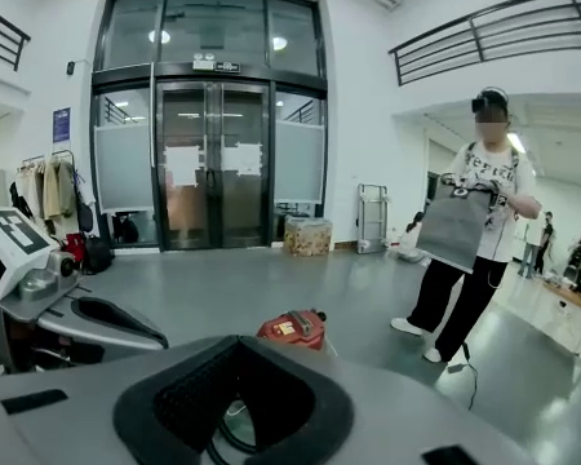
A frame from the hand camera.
Prompt: What's the range from the camera to the spot at (322, 186)?
(A) 7.25 m (B) 33.18 m (C) 15.51 m (D) 3.39 m
Response: D

Prompt: Nearer to camera: the spot at (213, 153), or the spot at (320, 255)?
(A) the spot at (213, 153) (B) the spot at (320, 255)
Response: A

Prompt: What's the depth to the spot at (169, 91)?
(A) 2.07 m (B) 4.17 m
Response: A

Prompt: From where this photo was taken, how far away is the spot at (293, 159)?
(A) 3.09 m (B) 0.91 m (C) 1.68 m (D) 0.49 m
Response: A

Prompt: Please identify which of the spot at (364, 138) and the spot at (236, 123) is nearest the camera.
(A) the spot at (364, 138) (B) the spot at (236, 123)
Response: B

Prompt: how far is the spot at (293, 159) from the spot at (236, 123) in real life
(A) 1.88 m (B) 1.04 m
Response: B

